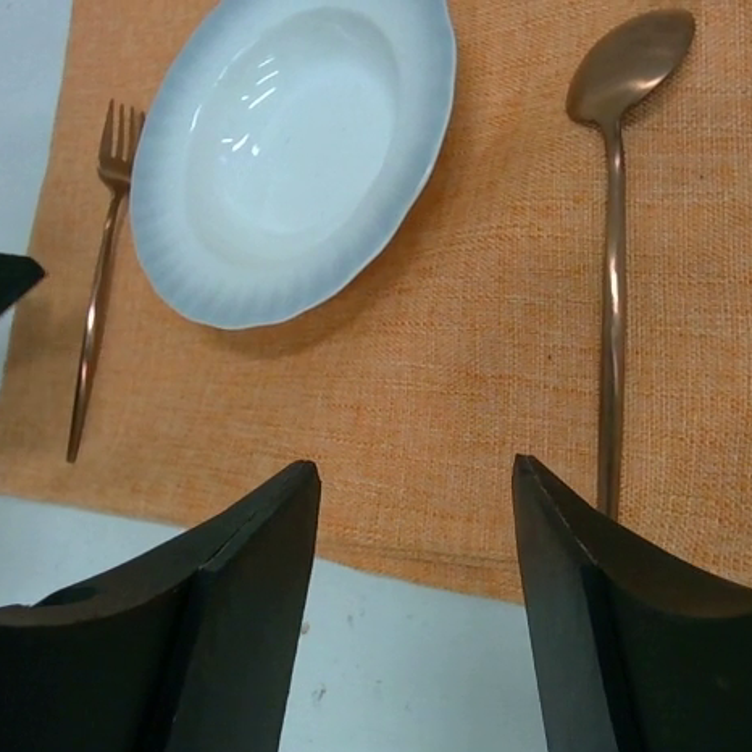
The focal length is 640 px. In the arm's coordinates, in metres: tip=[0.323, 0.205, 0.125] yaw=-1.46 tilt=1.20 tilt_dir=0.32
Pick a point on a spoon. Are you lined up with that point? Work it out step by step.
Spoon: pixel (636, 55)
Where the gripper would land if lowered vertically: (539, 502)
Gap right in the image ≈ 0.051 m
Gap up in the image ≈ 0.146 m
Image right, in the arm's axes = (cos(yaw), sin(yaw)) = (cos(-1.46), sin(-1.46)) = (0.111, -0.994)
Image up, in the arm's axes = (-sin(yaw), cos(yaw)) = (0.994, 0.111)
Move = gap right * image right + gap up * image up = 0.051 * (0.111, -0.994) + 0.146 * (0.994, 0.111) = (0.151, -0.034) m
Goal = tip + move = (0.323, 0.205) + (0.151, -0.034) = (0.474, 0.171) m
Distance to move = sqrt(0.151^2 + (-0.034)^2) = 0.155 m
Lined up (within 0.02 m)? 0.155 >= 0.02, so no
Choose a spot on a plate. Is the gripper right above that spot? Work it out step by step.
Plate: pixel (296, 128)
Where the gripper would land if lowered vertically: (539, 502)
Gap right in the image ≈ -0.109 m
Gap up in the image ≈ 0.184 m
Image right, in the arm's axes = (cos(yaw), sin(yaw)) = (cos(-1.46), sin(-1.46)) = (0.111, -0.994)
Image up, in the arm's axes = (-sin(yaw), cos(yaw)) = (0.994, 0.111)
Move = gap right * image right + gap up * image up = -0.109 * (0.111, -0.994) + 0.184 * (0.994, 0.111) = (0.171, 0.129) m
Goal = tip + move = (0.323, 0.205) + (0.171, 0.129) = (0.494, 0.334) m
Distance to move = sqrt(0.171^2 + 0.129^2) = 0.214 m
Lined up (within 0.02 m)? 0.214 >= 0.02, so no
